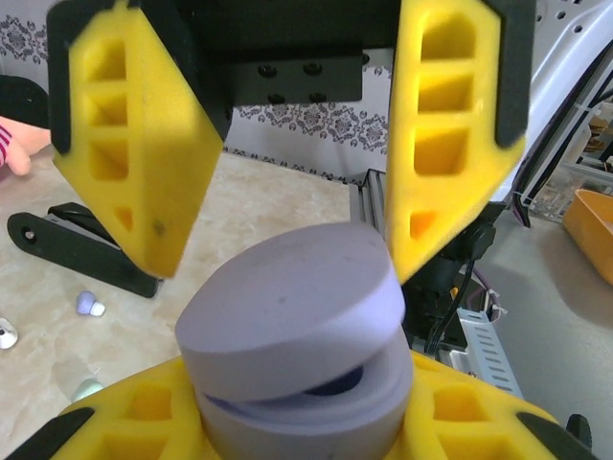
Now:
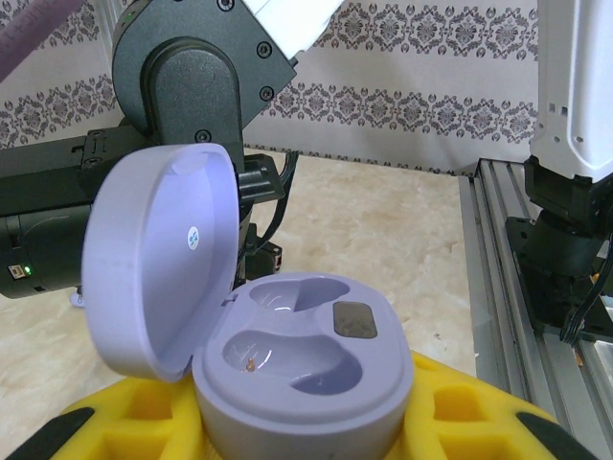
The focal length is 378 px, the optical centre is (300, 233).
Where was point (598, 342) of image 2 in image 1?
[452, 351]
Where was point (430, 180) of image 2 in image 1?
[324, 186]
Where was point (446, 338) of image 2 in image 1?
hidden
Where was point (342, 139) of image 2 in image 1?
[240, 133]
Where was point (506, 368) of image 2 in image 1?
hidden
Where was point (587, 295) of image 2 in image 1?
[448, 310]
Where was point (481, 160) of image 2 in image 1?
[369, 170]
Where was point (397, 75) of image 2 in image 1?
hidden
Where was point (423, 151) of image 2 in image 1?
[319, 156]
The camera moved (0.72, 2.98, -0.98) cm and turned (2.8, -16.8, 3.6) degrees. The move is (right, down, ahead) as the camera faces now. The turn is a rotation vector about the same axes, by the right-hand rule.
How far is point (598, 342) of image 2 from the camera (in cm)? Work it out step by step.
Match in image 1: (452, 351)
Lens distortion: small
Without the rotation = (452, 351) rotated by (-2.8, 16.8, -3.6) degrees = (618, 381)
Disparity in y = 381 - 342 = 39 px
Pixels from centre = 381 - 233 = 148 px
Depth = (focal length * move down - pixels from centre * move ahead) / disparity = (378 * 2.98 - 148 * (-0.98)) / 39 = (1126.44 - (-145.04)) / 39 = 1271.48 / 39 = 32.6 cm
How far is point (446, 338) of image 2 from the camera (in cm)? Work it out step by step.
Match in image 1: hidden, so can't triangulate
Depth ≈ 34.1 cm
